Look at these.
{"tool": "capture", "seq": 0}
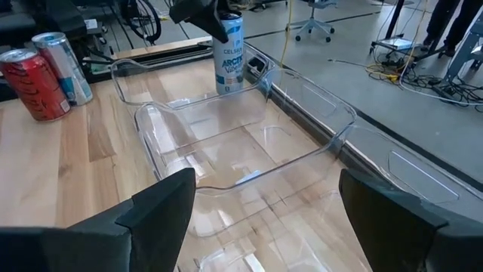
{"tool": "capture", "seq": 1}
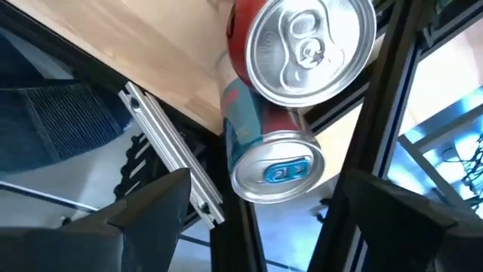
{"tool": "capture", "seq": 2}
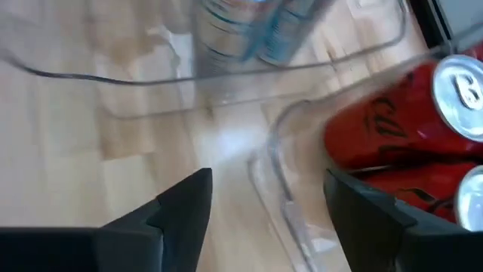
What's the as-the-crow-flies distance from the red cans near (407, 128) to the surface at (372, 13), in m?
approximately 0.23 m
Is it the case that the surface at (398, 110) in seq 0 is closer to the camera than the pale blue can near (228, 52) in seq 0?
no
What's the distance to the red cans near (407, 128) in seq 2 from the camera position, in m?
approximately 0.16 m
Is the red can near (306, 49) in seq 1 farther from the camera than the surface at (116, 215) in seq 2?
no
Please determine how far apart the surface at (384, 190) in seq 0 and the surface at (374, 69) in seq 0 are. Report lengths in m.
approximately 3.00 m
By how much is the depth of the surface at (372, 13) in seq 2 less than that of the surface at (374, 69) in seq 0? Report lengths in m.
2.33 m
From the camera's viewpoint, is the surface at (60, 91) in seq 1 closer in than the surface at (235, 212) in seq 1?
no
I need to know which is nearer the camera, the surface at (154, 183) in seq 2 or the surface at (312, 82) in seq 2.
the surface at (154, 183) in seq 2
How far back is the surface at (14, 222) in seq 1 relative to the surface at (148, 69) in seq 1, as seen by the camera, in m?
approximately 0.81 m
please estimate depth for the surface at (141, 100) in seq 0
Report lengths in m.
approximately 0.54 m
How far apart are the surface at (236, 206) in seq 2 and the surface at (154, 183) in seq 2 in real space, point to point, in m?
approximately 0.08 m
